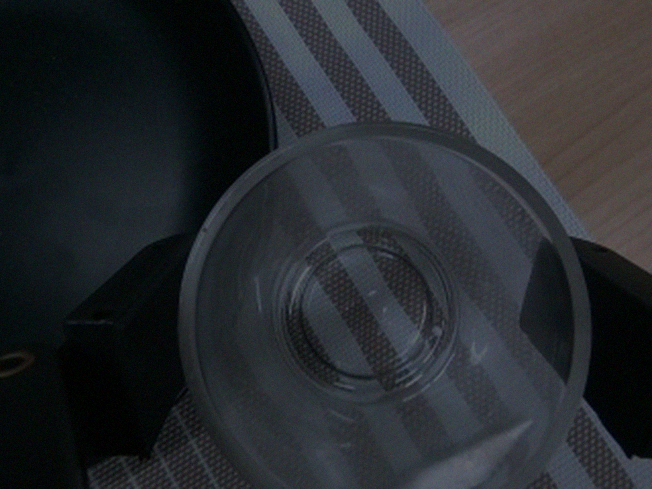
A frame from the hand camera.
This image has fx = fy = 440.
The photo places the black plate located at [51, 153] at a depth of 0.170 m.
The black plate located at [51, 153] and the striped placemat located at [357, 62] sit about 0.124 m from each other.
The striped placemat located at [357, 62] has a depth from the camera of 0.174 m.
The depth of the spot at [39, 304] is 0.162 m.
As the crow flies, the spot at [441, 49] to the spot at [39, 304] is 0.179 m.
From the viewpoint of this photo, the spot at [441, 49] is 0.173 m away.
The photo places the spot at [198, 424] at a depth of 0.160 m.
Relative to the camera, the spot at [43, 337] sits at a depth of 0.159 m.
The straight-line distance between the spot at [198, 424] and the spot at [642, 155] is 0.192 m.
